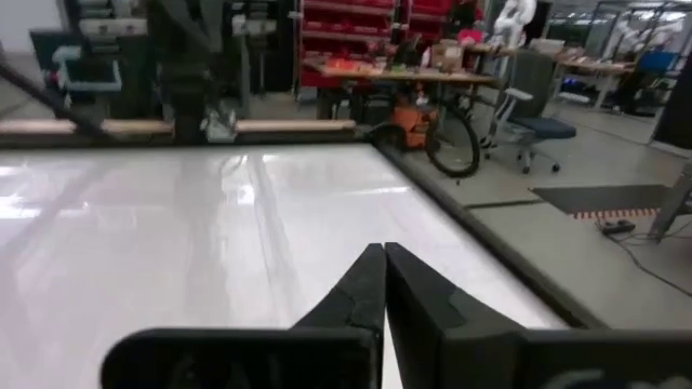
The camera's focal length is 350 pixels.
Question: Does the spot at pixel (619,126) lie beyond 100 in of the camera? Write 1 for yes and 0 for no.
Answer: 1

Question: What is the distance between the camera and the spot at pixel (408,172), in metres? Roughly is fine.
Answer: 0.61 m

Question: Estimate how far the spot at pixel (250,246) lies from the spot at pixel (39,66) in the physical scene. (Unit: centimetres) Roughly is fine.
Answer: 270 cm

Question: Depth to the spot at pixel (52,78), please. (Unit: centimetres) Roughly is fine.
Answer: 222 cm

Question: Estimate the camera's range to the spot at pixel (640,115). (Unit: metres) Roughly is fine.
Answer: 4.91 m

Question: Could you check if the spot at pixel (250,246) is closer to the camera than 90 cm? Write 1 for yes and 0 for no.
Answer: 1

